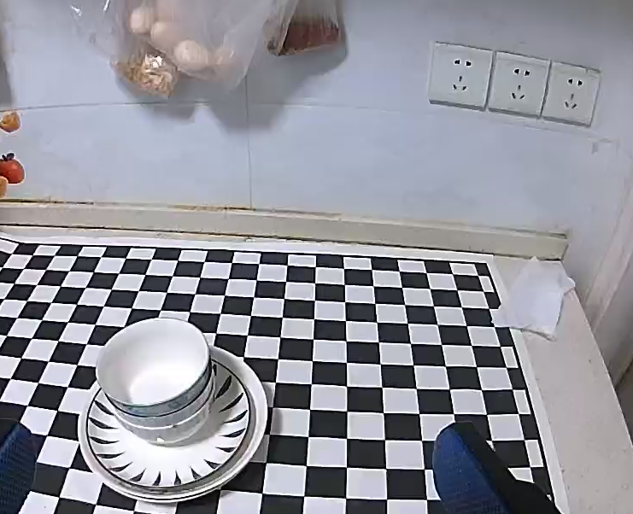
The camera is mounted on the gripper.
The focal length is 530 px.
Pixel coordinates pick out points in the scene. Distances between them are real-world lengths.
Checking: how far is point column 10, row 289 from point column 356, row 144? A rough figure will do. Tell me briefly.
~58 cm
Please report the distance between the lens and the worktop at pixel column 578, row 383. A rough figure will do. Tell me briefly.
It's roughly 64 cm from the lens.
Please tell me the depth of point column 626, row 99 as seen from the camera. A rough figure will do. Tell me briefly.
Estimated at 69 cm.
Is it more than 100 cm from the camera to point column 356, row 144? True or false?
false
